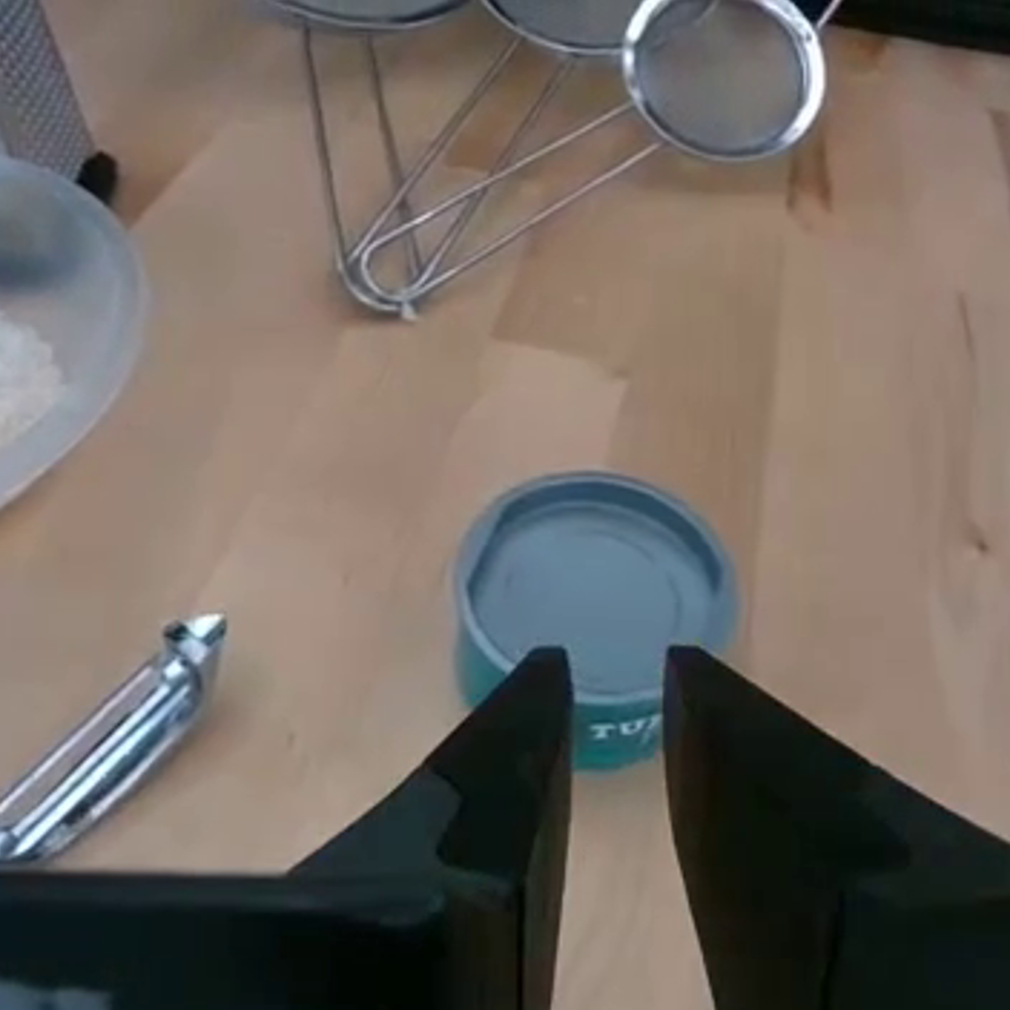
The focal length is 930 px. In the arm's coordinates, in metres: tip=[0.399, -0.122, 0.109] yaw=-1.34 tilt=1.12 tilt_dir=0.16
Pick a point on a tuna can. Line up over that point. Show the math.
Tuna can: pixel (598, 603)
Going straight down, the gripper lands at: (510, 980)
Gap right in the picture: about 0.016 m
Gap up in the picture: about 0.073 m
Picture right, in the arm's axes = (cos(yaw), sin(yaw)) = (cos(-1.34), sin(-1.34)) = (0.229, -0.973)
Picture up, in the arm's axes = (-sin(yaw), cos(yaw)) = (0.973, 0.229)
Move = gap right * picture right + gap up * picture up = 0.016 * (0.229, -0.973) + 0.073 * (0.973, 0.229) = (0.075, 0.001) m
Target = tip + move = (0.399, -0.122) + (0.075, 0.001) = (0.474, -0.121) m
Distance to move = sqrt(0.075^2 + 0.001^2) = 0.075 m
Lined up before moving (within 0.02 m)? 0.075 >= 0.02, so no
